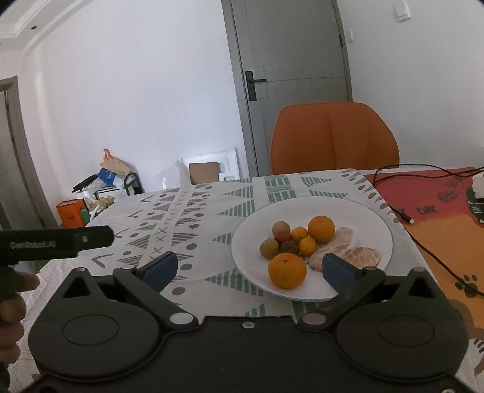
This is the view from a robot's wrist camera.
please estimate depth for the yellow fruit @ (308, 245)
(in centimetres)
about 27.8 centimetres
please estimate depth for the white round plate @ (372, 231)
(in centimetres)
about 27.0 centimetres
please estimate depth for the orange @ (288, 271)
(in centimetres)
about 23.2 centimetres
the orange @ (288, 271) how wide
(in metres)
about 0.040 metres
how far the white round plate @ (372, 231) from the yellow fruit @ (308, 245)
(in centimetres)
about 9.2 centimetres
